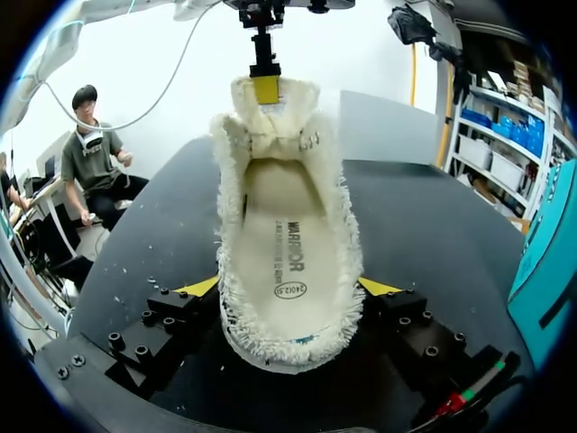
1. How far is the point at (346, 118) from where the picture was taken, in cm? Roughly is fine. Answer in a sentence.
The estimated depth of the point at (346, 118) from the camera is 32 cm.
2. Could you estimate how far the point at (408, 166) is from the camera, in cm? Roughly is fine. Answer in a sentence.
In this image, the depth of the point at (408, 166) is roughly 36 cm.
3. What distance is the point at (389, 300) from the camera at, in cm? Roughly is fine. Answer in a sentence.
The camera sees the point at (389, 300) at a depth of 7 cm.
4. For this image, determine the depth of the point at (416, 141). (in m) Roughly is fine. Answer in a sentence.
The distance between the lens and the point at (416, 141) is 0.36 m.
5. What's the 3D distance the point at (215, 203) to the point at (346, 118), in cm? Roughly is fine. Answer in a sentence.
The real-world distance between the point at (215, 203) and the point at (346, 118) is approximately 28 cm.
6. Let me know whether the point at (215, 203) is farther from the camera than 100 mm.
Yep
